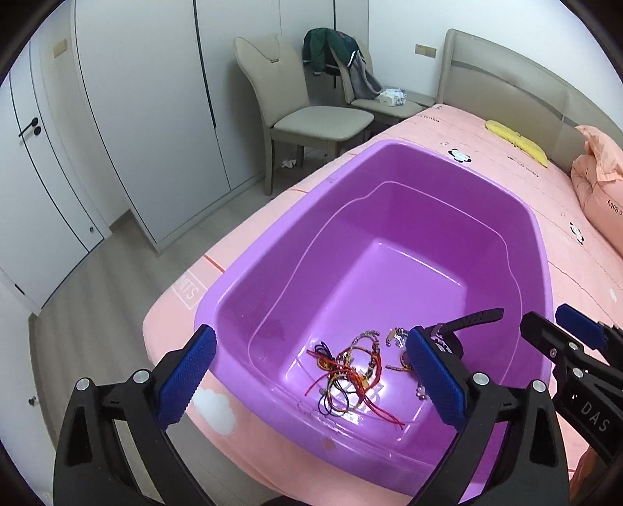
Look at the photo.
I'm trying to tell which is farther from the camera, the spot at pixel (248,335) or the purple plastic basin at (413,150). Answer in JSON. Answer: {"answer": "purple plastic basin at (413,150)"}
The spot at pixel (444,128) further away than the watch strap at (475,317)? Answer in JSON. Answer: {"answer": true}
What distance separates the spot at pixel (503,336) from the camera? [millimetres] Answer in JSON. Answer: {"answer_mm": 183}
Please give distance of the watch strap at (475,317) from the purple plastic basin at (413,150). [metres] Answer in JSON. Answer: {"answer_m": 0.238}
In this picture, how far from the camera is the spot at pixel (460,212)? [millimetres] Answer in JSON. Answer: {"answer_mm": 304}
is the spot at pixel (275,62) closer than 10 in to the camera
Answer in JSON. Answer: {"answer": false}
